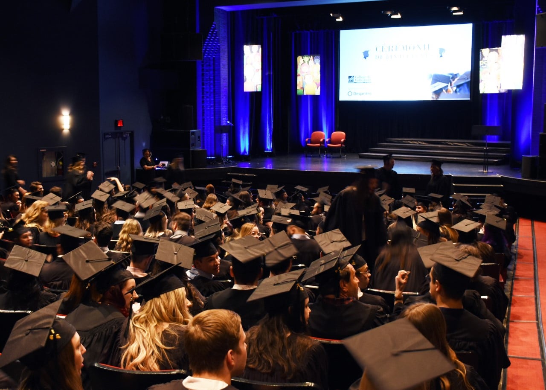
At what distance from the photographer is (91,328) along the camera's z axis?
3260 mm

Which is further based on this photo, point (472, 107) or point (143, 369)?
point (472, 107)

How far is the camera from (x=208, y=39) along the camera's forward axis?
1692cm

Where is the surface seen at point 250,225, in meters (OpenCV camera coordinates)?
(-0.22, 0.30, 5.80)

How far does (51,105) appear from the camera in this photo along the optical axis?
13672 mm

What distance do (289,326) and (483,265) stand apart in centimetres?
328

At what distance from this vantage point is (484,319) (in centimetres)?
352

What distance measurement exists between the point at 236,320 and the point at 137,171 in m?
14.2

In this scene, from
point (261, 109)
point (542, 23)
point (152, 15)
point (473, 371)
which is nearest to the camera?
point (473, 371)

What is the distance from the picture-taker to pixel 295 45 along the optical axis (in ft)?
65.8

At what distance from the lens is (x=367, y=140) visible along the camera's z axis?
66.5ft

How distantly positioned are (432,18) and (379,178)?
9487 mm

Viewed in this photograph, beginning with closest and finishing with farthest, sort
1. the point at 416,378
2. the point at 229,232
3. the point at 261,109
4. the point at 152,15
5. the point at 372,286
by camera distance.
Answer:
the point at 416,378 < the point at 372,286 < the point at 229,232 < the point at 152,15 < the point at 261,109

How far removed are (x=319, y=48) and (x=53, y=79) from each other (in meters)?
9.34

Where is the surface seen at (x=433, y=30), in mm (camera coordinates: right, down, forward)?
(4938, -5043, 17969)

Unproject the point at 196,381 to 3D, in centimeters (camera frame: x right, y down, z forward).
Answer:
(-27, 66, 206)

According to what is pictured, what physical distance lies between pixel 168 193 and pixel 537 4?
32.3 feet

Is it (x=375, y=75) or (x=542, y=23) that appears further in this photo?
(x=375, y=75)

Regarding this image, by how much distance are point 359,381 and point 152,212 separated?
445 cm

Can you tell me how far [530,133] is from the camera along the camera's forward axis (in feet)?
48.5

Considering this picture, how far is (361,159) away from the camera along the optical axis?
1788cm

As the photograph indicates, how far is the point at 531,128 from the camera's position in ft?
46.7

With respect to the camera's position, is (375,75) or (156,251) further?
(375,75)
